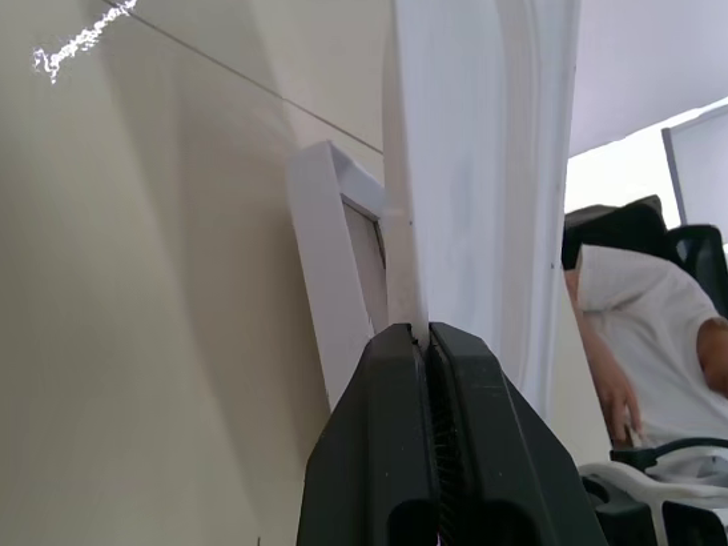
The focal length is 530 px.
What is the distance between the spot at (x=634, y=508) and the seated person at (x=663, y=344), measured point to point? No need to be exact. Don't use digits. If it isn't there, say "null".
Answer:
Ninety-seven centimetres.
